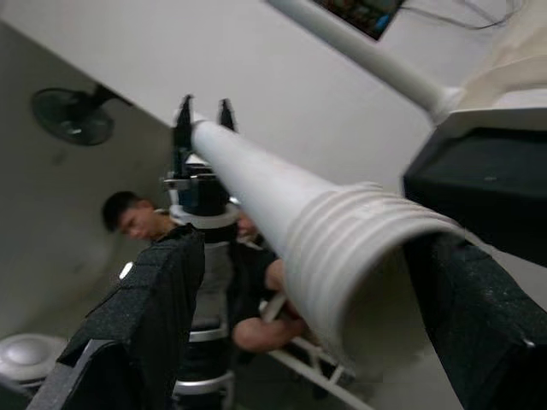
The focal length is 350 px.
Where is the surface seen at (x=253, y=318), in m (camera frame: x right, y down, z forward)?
(-0.061, 0.358, 1.034)

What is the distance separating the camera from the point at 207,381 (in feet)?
1.18

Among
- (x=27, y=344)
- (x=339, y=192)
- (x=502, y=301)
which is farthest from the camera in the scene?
(x=27, y=344)

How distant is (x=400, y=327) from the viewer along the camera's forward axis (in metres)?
0.09

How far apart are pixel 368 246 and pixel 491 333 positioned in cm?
2.8

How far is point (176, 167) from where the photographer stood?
0.35 m

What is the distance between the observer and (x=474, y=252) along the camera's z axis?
75 millimetres

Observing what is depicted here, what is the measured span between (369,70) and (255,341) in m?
0.82

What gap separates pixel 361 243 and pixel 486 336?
29 mm

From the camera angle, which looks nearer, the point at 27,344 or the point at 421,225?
the point at 421,225

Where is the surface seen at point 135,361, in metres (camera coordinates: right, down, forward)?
(-0.025, 0.030, 0.063)

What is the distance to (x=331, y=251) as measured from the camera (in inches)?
3.16

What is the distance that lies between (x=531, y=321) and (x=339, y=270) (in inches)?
1.39

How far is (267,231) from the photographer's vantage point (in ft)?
0.43

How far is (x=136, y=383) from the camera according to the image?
0.06 metres

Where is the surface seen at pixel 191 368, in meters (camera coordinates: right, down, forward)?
(-0.086, 0.176, 0.356)

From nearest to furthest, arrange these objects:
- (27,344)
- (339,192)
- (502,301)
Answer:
(502,301), (339,192), (27,344)

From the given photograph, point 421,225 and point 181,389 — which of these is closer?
point 421,225

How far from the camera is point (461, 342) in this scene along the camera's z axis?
2.89 inches

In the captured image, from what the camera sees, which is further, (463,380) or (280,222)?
(280,222)

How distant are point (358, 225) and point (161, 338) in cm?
5.0

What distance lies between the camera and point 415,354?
0.299 feet
